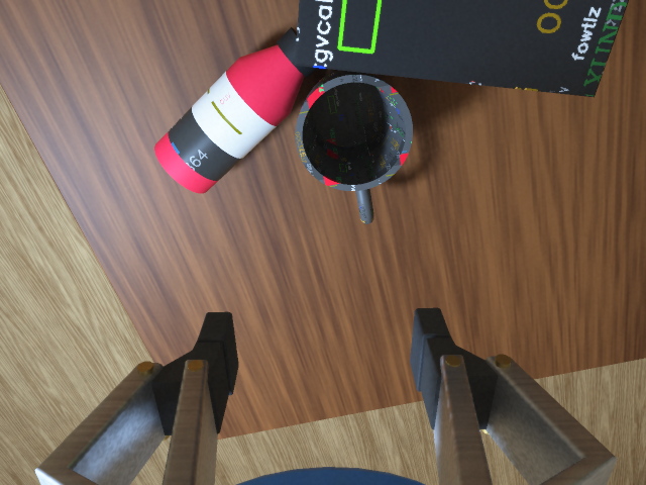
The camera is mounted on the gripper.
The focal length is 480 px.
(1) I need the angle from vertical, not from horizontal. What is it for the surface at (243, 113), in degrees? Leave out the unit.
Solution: 86
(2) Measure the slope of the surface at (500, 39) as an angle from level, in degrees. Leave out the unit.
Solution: 0
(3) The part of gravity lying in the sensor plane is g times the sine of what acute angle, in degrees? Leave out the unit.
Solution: 28
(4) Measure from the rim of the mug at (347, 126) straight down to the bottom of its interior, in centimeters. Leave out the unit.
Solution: 6.7
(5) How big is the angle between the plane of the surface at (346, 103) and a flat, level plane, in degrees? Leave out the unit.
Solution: 0
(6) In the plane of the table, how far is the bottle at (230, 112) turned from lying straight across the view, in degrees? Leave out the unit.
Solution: 42
